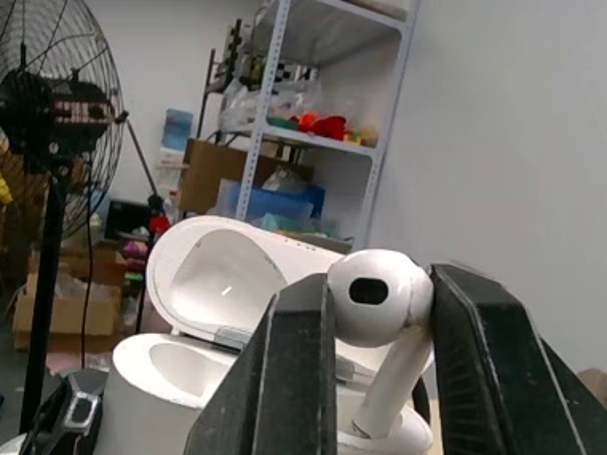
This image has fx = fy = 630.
Q1. I want the depth gap: how far behind the surface at 486,379 is the surface at 71,109?
A1. roughly 112.7 cm

Q2. how far is the surface at 317,391 from the surface at 123,369 in real life
A2. roughly 7.4 cm

Q3. So which is further, the surface at 379,454 or the surface at 160,248?
A3. the surface at 160,248

Q4. what is distance of the surface at 134,380 to the camera
A4. roughly 12.4 cm

Q5. How far does the camera sit from the surface at 123,369?
A5. roughly 12.9 cm

Q6. From where this photo was taken, how far away is the surface at 317,391?
A6. roughly 6.6 cm

